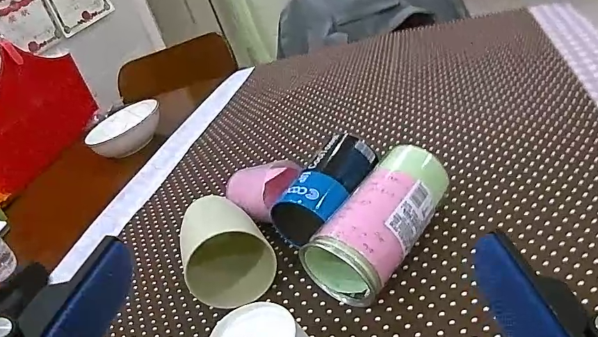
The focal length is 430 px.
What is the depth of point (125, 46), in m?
1.579
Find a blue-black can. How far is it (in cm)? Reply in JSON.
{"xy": [325, 190], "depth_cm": 36.9}
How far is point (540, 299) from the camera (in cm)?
7.5
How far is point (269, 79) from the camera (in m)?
0.871
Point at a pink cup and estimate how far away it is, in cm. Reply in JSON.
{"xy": [256, 188], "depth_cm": 41.5}
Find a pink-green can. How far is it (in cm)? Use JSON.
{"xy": [374, 225], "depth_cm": 30.2}
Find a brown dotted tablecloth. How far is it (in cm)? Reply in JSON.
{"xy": [475, 118], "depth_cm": 48.4}
